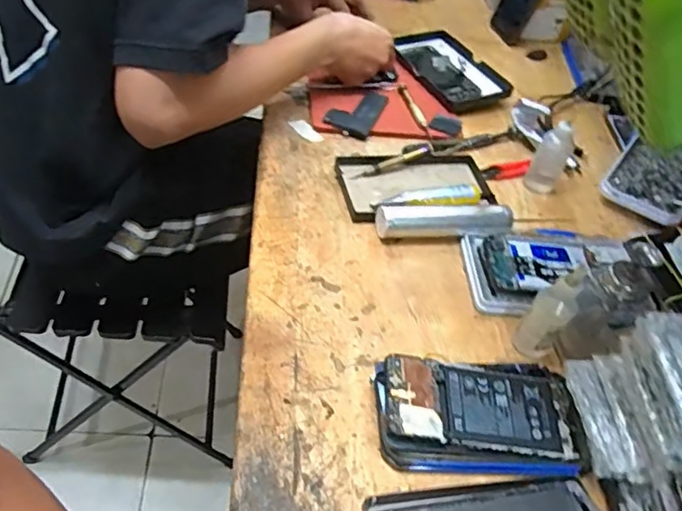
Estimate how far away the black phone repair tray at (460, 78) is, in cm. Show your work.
Edges: (401, 36), (490, 107)
Real size ≈ 16.4 cm
Apparent size = √((490 - 401)² + (107 - 36)²) = 114 px
Focal length ≈ 600 px
Distance from the camera = focal length × real size / apparent size = 600 × 16.4 / 114 = 86.3 cm
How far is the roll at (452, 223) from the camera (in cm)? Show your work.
Edges: (374, 223), (513, 219)
Real size ≈ 14.7 cm
Apparent size = √((513 - 374)² + (223 - 219)²) = 139 px
Distance from the camera = focal length × real size / apparent size = 600 × 14.7 / 139 = 63.5 cm
